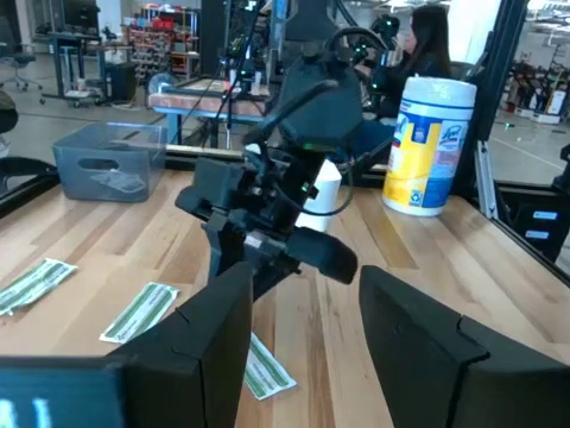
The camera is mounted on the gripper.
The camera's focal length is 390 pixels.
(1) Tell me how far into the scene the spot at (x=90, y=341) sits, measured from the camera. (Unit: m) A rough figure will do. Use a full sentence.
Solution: By my estimate, the spot at (x=90, y=341) is 0.3 m from the camera.
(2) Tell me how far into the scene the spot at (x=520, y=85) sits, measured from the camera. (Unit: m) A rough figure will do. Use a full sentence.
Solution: By my estimate, the spot at (x=520, y=85) is 4.3 m from the camera.
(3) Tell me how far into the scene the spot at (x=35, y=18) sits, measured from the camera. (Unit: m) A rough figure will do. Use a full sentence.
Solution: By my estimate, the spot at (x=35, y=18) is 4.4 m from the camera.
